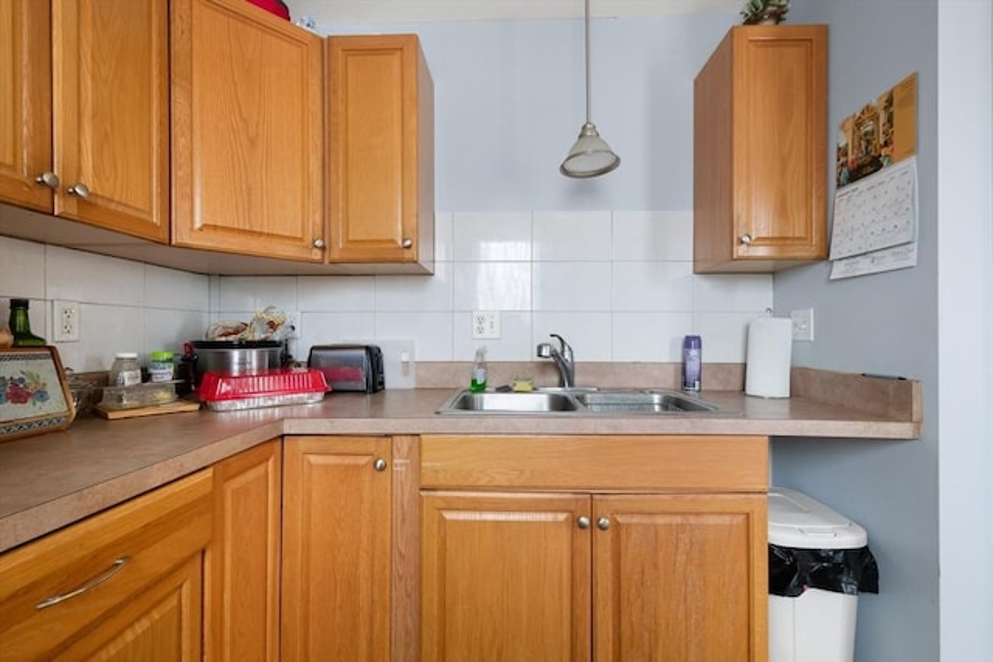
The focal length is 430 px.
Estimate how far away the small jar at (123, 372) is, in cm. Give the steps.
Edges: (125, 353), (125, 386)
Actual size ~ 9.3 cm
Size in pixels = 386 - 353 = 33 px
Distance from the camera = focal length * actual size / size in pixels = 430 * 9.3 / 33 = 121.2 cm
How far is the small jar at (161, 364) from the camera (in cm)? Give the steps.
Edges: (161, 349), (161, 382)
Actual size ~ 9.3 cm
Size in pixels = 382 - 349 = 33 px
Distance from the camera = focal length * actual size / size in pixels = 430 * 9.3 / 33 = 121.2 cm
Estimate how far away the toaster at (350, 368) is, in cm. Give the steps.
Edges: (307, 365), (384, 366)
Actual size ~ 27.9 cm
Size in pixels = sqrt((384 - 307)**2 + (366 - 365)**2) = 77 px
Distance from the camera = focal length * actual size / size in pixels = 430 * 27.9 / 77 = 155.8 cm
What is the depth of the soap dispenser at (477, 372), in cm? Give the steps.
Edges: (481, 347), (477, 392)
Actual size ~ 17.3 cm
Size in pixels = sqrt((481 - 477)**2 + (392 - 347)**2) = 45 px
Distance from the camera = focal length * actual size / size in pixels = 430 * 17.3 / 45 = 165.3 cm
